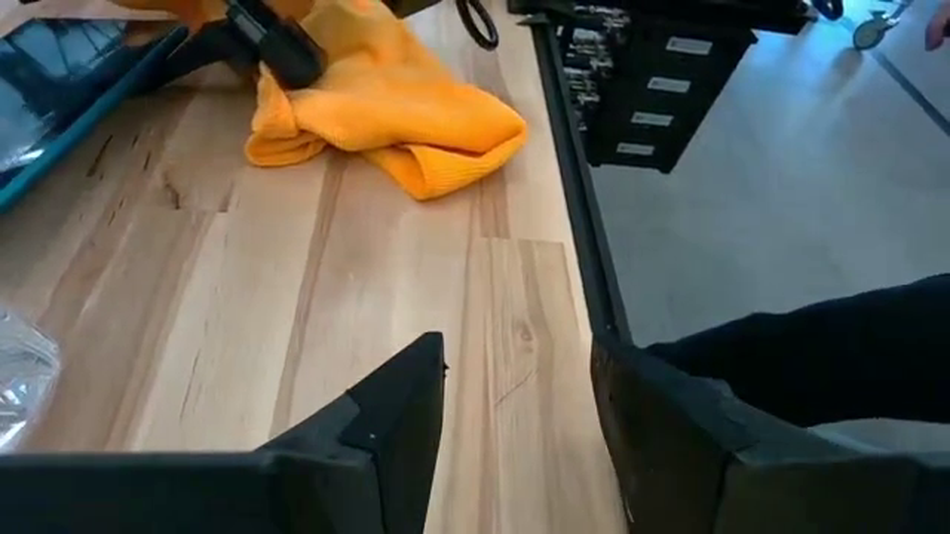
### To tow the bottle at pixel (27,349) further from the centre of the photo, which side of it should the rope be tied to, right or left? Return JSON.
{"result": "left"}

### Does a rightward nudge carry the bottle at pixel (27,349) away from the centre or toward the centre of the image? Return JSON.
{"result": "toward the centre"}

